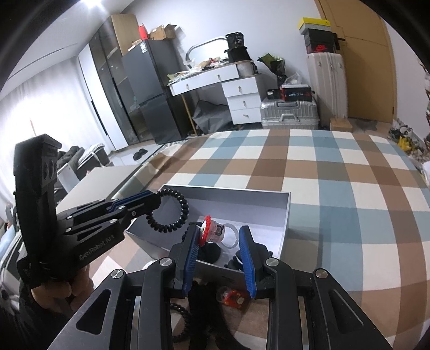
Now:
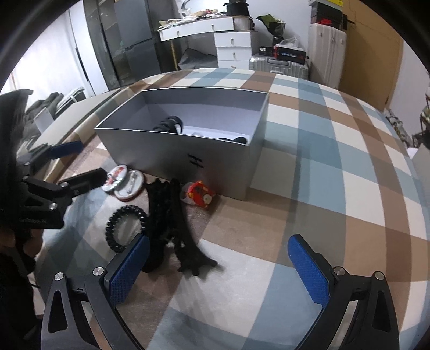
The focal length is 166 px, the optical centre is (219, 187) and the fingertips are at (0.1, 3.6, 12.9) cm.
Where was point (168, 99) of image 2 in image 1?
[193, 195]
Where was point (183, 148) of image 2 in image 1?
[218, 272]
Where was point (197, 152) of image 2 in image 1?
[230, 276]
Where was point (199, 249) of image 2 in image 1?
[235, 339]
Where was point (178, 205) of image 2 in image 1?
[215, 306]
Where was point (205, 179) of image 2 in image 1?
[237, 287]
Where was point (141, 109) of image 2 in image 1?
[168, 201]
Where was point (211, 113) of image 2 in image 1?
[237, 210]
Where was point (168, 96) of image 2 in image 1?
[193, 193]
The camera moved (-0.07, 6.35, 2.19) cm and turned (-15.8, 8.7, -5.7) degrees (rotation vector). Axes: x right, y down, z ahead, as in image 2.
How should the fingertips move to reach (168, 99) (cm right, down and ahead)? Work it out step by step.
Same point in image 1: (193, 195)
Lens distortion: too large to triangulate
Depth: about 19.6 cm
Right of the camera: about -7.1 cm
Down from the camera: about -12.0 cm
Offset = (right, down, depth) - fingertips = (-7.1, -12.0, 19.6) - (0.1, 3.6, 12.9) = (-7.2, -15.6, 6.7) cm
Between the fingers? no
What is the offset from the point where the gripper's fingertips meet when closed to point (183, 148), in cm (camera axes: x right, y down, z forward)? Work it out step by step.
Same point in image 1: (218, 272)
Lens distortion: too large to triangulate
Depth: about 12.2 cm
Right of the camera: about -2.8 cm
Down from the camera: about -3.0 cm
Offset = (right, down, depth) - fingertips = (-2.8, -3.0, 12.2) - (0.1, 3.6, 12.9) = (-2.9, -6.6, -0.7) cm
Between the fingers? no
